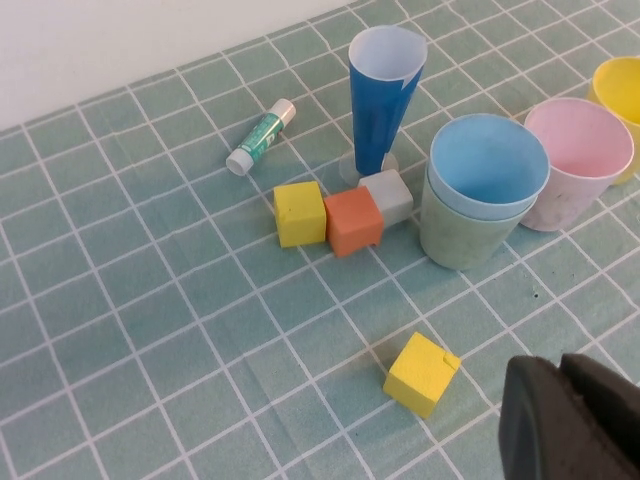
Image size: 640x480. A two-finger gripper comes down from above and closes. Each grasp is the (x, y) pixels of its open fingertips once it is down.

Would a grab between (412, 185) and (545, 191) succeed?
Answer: Yes

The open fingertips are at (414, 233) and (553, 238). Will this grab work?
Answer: No

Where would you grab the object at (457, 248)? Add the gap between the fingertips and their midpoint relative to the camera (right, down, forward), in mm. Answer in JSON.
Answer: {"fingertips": [[416, 160], [544, 206]], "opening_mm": 90, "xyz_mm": [107, -43, 414]}

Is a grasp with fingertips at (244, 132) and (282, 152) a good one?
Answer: Yes

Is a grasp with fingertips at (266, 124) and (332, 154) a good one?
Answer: No

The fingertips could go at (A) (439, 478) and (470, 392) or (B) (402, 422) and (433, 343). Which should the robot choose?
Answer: B

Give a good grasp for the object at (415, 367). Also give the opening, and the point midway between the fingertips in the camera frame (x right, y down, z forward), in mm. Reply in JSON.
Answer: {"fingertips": [[381, 357], [455, 405]], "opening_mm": 57, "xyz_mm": [65, 91, 412]}

